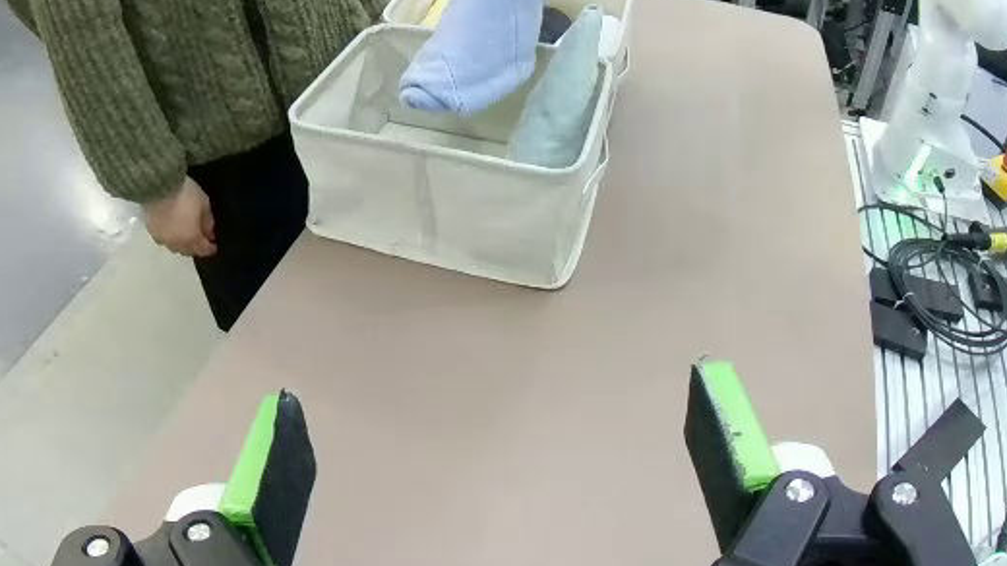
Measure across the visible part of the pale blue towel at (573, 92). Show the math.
Real span ≈ 5.2 cm
Opposite edges: (541, 78), (591, 100)
Apparent span = √((591 − 541)² + (100 − 78)²) = 55 px
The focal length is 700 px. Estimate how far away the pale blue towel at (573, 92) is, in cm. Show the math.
Depth = focal length × real span / apparent span = 700 × 5.2 / 55 = 66.2 cm
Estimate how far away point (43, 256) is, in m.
1.943
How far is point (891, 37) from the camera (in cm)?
227.1
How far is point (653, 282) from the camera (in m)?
0.660
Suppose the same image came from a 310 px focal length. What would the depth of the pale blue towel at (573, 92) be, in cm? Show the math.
Depth = focal length × real span / apparent span = 310 × 5.2 / 55 = 29.3 cm
